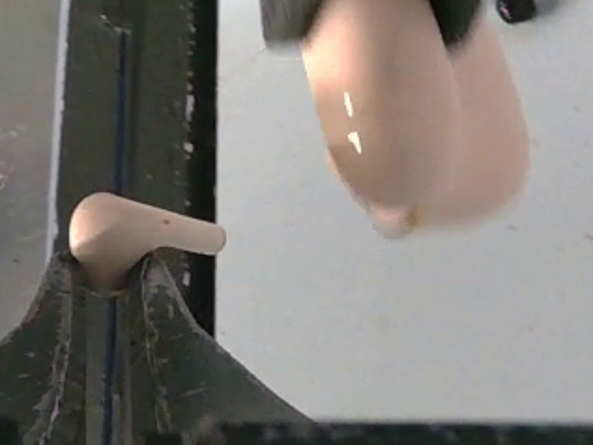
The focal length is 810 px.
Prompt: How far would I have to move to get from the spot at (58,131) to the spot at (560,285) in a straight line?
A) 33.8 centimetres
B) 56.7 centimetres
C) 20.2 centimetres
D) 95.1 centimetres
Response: A) 33.8 centimetres

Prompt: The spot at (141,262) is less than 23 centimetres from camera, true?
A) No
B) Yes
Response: B) Yes

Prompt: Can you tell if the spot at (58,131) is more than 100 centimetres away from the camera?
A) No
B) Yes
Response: A) No

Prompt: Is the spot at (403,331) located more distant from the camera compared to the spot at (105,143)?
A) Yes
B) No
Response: B) No

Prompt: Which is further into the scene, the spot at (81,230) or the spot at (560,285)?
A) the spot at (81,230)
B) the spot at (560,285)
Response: B) the spot at (560,285)

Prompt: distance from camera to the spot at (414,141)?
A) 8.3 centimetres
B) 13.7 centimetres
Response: B) 13.7 centimetres

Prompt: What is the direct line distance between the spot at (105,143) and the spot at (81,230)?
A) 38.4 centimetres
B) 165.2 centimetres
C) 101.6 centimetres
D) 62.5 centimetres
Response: A) 38.4 centimetres

